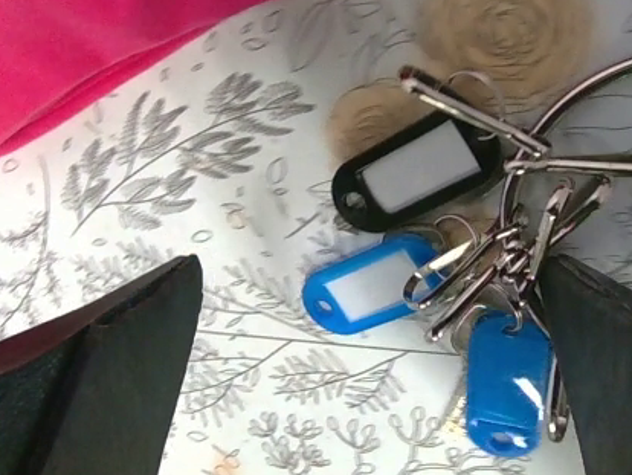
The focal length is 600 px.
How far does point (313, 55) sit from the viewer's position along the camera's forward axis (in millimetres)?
155

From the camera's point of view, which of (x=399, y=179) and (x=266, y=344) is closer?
(x=399, y=179)

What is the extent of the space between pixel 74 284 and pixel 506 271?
16.8 cm

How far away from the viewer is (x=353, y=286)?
172 mm

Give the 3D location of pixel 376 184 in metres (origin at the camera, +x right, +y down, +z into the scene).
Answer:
(0.016, -0.014, 0.151)

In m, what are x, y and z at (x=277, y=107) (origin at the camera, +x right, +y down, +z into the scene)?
(-0.011, -0.036, 0.166)

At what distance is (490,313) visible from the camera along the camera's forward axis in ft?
0.515

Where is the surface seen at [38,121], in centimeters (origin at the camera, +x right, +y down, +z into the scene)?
(-9.1, -3.9, 20.4)

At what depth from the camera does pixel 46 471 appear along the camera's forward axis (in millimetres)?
87

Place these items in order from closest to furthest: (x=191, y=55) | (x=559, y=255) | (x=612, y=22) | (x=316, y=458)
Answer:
1. (x=612, y=22)
2. (x=559, y=255)
3. (x=191, y=55)
4. (x=316, y=458)

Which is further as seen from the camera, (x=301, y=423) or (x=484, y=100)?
(x=301, y=423)

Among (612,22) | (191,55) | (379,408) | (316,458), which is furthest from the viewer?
(316,458)

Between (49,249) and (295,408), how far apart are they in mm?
112

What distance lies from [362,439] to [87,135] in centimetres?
13.6

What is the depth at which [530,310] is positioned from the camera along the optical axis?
5.84 inches

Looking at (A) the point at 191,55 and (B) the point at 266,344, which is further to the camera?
(B) the point at 266,344

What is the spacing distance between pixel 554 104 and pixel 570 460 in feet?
0.339

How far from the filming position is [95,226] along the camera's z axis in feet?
0.725

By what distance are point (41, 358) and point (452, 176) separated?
0.094m

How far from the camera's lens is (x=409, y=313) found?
0.170 metres

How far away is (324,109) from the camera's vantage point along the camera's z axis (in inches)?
6.29

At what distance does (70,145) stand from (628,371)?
0.605 feet

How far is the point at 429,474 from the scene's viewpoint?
19.5 cm
